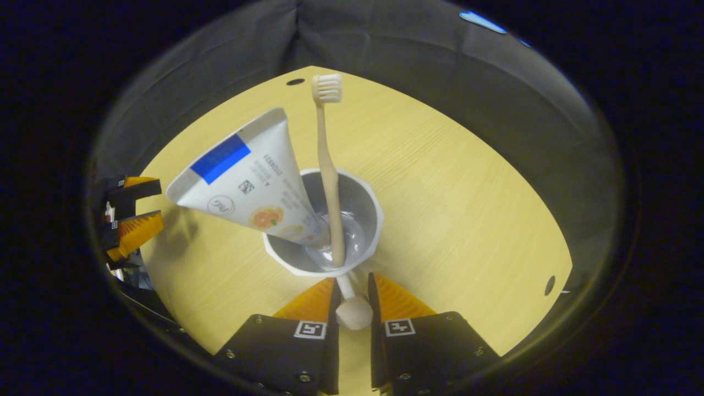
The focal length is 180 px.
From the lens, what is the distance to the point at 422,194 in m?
0.233

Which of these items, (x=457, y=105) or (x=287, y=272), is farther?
(x=457, y=105)

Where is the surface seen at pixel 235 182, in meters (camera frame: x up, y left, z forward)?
(0.009, 0.045, 0.056)

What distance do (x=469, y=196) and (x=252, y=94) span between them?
0.657 meters

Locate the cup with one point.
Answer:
(360, 211)

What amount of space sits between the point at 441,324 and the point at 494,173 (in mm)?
320

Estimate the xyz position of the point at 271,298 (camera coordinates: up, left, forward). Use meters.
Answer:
(-0.136, 0.102, 0.173)

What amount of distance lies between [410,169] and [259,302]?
302 millimetres

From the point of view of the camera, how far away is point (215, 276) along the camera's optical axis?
0.182m

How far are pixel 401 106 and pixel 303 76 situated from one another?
1.224ft

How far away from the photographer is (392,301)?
0.095 meters

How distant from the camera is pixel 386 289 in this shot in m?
0.114

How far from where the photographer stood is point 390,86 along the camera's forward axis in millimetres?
398

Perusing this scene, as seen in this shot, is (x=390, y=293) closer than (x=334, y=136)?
Yes

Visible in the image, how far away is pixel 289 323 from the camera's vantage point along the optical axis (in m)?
0.066

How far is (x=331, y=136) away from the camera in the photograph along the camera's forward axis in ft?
0.941

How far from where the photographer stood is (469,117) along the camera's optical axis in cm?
29.3

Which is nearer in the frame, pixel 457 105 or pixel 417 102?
pixel 457 105
